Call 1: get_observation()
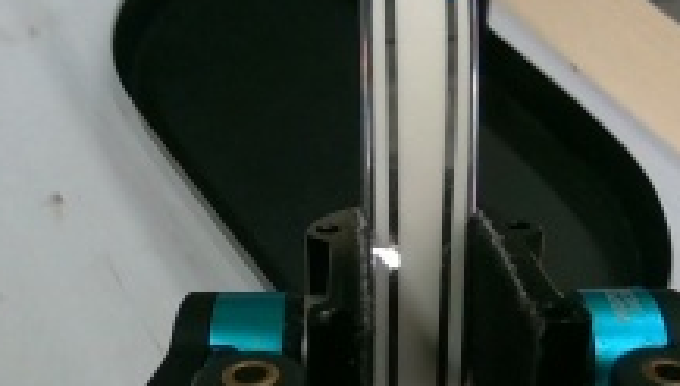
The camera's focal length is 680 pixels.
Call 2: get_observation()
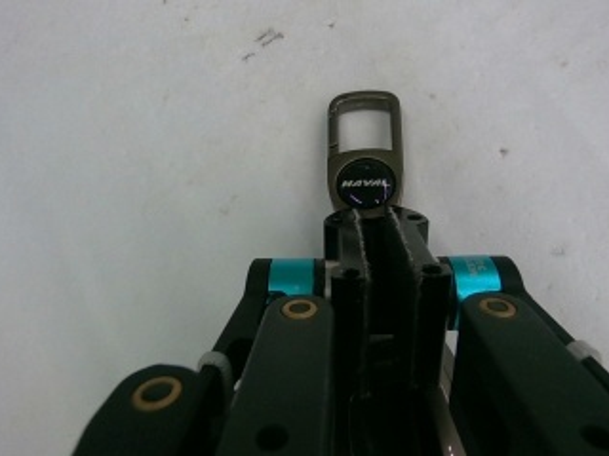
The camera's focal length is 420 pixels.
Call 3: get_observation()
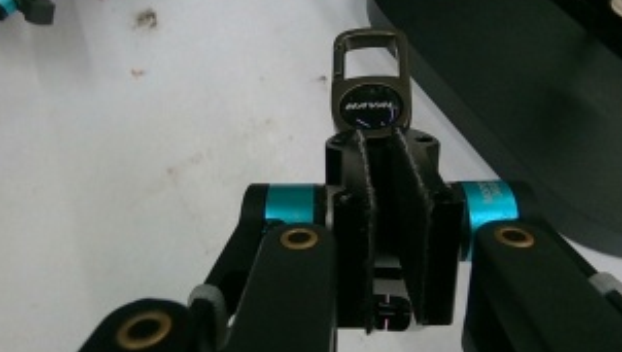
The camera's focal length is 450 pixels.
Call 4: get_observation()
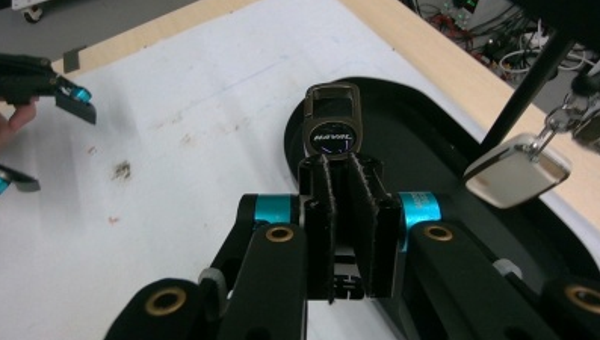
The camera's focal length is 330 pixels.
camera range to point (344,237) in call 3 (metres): 0.080
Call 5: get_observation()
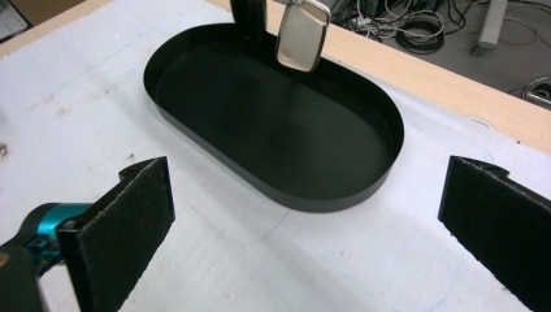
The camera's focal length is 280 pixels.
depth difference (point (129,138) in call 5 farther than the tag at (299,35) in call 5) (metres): 0.068
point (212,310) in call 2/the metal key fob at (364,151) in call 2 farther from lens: point (212,310) in call 2
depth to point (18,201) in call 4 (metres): 0.336
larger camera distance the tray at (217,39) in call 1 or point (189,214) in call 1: tray at (217,39) in call 1
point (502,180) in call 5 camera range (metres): 0.071
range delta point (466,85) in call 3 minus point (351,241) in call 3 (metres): 0.215
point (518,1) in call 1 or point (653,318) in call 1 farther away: point (518,1) in call 1
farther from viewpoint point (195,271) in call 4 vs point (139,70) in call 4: point (139,70) in call 4
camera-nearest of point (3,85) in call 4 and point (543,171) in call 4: point (543,171) in call 4
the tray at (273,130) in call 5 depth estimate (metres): 0.293
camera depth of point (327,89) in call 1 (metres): 0.345
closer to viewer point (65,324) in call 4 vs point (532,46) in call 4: point (65,324) in call 4
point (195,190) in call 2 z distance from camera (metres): 0.129
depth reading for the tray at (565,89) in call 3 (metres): 0.287
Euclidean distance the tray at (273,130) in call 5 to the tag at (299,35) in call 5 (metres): 0.097
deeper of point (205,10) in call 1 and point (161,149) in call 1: point (205,10) in call 1
